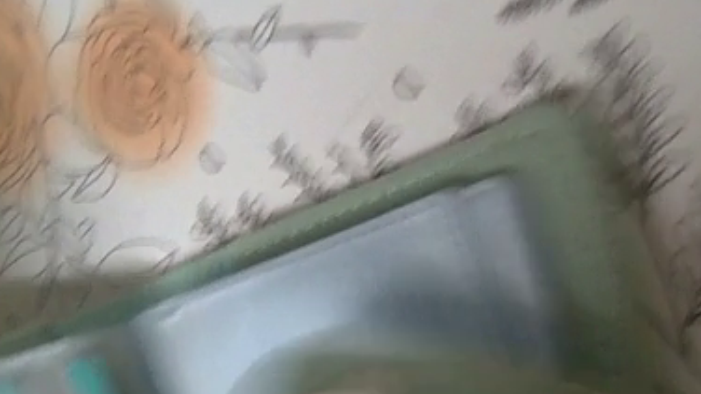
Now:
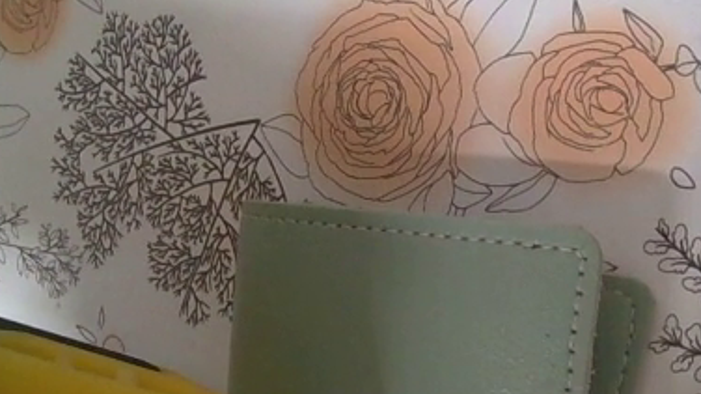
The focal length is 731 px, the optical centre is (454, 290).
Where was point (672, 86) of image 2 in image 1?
[188, 66]
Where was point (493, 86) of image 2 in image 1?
[58, 73]
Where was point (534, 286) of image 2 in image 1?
moved
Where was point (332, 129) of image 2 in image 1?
out of view
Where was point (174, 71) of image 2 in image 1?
out of view
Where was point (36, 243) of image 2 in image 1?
out of view
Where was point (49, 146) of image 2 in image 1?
out of view
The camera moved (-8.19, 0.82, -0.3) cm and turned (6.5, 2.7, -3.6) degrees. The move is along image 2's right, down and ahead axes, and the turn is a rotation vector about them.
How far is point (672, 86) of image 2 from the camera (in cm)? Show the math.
In image 1: (188, 66)
Lens distortion: small
Corrected for the turn = (188, 66) rotated by (-6.5, -2.7, 3.6) degrees = (169, 134)
Shift in x = 169 - 672 = -503 px
Pixels from centre = 169 - 454 = -285 px
Depth = (focal length * move right - pixels from centre * move ahead) / shift = (731 * (-8.19) - (-285) * (-0.3)) / (-503) = (-5986.89 - 85.5) / (-503) = -6072.39 / (-503) = 12.1 cm
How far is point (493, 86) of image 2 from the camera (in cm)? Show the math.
In image 1: (58, 73)
Lens distortion: small
Corrected for the turn = (58, 73) rotated by (-6.5, -2.7, 3.6) degrees = (37, 131)
Shift in x = 37 - 493 = -456 px
Pixels from centre = 37 - 454 = -417 px
Depth = (focal length * move right - pixels from centre * move ahead) / shift = (731 * (-8.19) - (-417) * (-0.3)) / (-456) = (-5986.89 - 125.1) / (-456) = -6111.99 / (-456) = 13.4 cm
